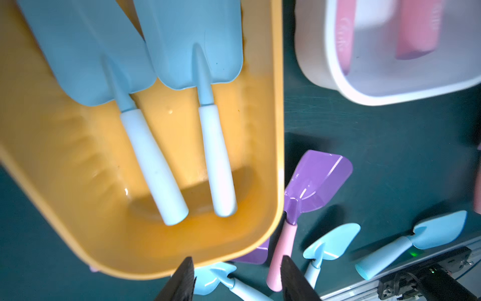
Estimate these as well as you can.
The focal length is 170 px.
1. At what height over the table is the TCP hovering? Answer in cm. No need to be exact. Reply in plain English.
I'd estimate 11 centimetres.
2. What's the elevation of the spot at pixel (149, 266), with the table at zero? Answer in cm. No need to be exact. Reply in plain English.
Its height is 6 centimetres.
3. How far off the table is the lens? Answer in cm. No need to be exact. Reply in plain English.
The camera is at 17 centimetres.
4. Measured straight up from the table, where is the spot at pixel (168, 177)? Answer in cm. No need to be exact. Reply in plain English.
Its height is 2 centimetres.
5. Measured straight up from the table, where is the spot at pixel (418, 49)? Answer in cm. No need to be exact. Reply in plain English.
Its height is 3 centimetres.
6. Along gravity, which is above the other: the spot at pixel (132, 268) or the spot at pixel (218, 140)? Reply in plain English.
The spot at pixel (132, 268) is higher.
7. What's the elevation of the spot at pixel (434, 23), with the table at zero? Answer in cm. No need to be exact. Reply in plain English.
It's 3 centimetres up.
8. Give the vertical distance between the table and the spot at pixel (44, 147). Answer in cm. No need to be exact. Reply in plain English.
Its height is 4 centimetres.
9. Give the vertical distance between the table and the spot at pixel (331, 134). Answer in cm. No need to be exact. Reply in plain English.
It's 0 centimetres up.
